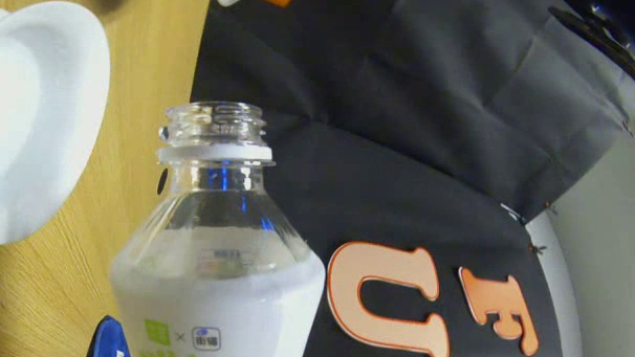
<question>quick check: the point at column 303, row 30 or the point at column 38, row 261 closer to cam?
Options: the point at column 38, row 261 | the point at column 303, row 30</question>
<answer>the point at column 38, row 261</answer>
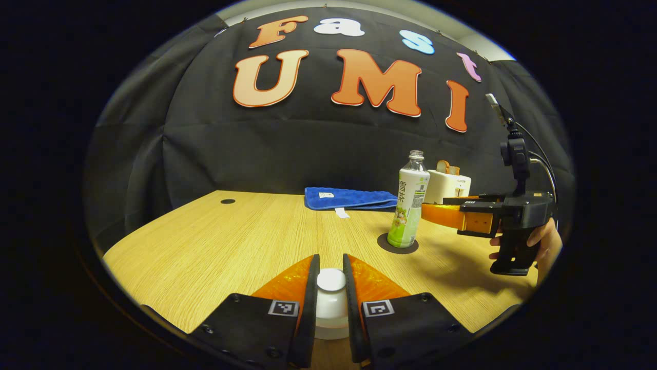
<question>quick check: the point at column 352, row 246 or the point at column 357, row 210 closer to cam?
Options: the point at column 357, row 210 | the point at column 352, row 246</question>
<answer>the point at column 352, row 246</answer>
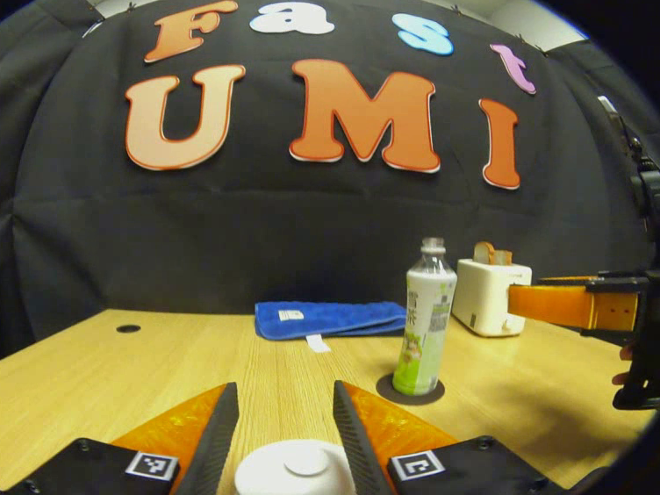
<question>quick check: the point at column 347, row 380 or the point at column 112, row 269 closer to cam?
Options: the point at column 347, row 380 | the point at column 112, row 269</question>
<answer>the point at column 347, row 380</answer>
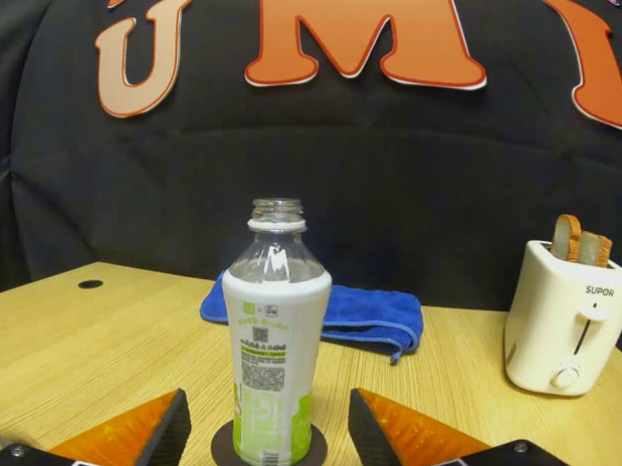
<question>quick check: the point at column 237, row 75 or the point at column 370, row 412 closer to cam?
Options: the point at column 370, row 412 | the point at column 237, row 75</question>
<answer>the point at column 370, row 412</answer>
